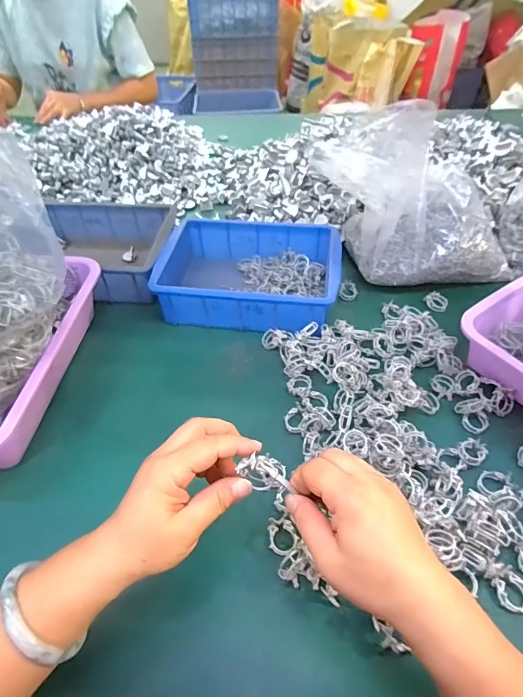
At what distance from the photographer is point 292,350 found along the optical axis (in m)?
0.492

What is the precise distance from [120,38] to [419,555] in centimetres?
135.7

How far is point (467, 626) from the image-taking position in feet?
0.723

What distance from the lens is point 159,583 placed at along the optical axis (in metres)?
0.346

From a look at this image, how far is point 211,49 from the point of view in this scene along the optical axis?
2.217m

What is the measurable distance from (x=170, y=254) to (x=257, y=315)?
0.156 m

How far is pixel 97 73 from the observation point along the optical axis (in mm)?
1087

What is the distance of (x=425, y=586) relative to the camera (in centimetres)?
22.7

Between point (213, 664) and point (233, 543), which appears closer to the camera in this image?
point (213, 664)

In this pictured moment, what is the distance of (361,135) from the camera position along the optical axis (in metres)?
0.799

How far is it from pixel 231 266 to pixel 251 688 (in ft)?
1.721

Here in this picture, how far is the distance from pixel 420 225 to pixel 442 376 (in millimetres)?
214

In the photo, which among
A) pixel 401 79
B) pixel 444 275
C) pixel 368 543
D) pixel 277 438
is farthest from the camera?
pixel 401 79

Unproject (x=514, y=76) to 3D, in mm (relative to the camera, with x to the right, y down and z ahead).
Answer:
(1298, -1395, 2045)

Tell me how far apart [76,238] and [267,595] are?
63.2cm

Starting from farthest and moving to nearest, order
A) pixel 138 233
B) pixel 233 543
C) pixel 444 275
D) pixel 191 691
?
pixel 138 233 > pixel 444 275 > pixel 233 543 > pixel 191 691

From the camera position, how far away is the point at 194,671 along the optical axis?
0.306 m

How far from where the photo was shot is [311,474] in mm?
272

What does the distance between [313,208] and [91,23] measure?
2.893 feet

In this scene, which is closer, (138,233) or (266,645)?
(266,645)

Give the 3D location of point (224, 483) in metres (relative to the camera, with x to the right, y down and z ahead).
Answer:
(-0.026, 0.097, 0.286)

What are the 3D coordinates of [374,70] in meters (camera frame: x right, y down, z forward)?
(0.499, -1.225, 1.756)

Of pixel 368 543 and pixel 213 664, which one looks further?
pixel 213 664
